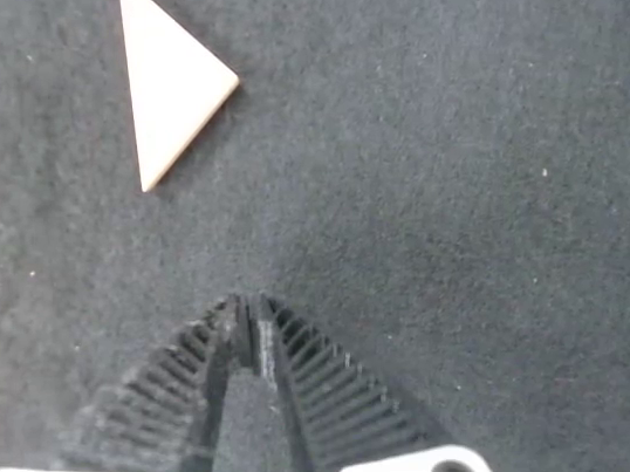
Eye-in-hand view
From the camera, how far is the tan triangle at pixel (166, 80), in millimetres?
120

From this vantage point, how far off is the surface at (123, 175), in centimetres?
13.0

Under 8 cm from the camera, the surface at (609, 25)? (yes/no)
No

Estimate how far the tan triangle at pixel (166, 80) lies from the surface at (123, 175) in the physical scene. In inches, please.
1.0

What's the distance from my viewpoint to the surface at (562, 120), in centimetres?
13.6

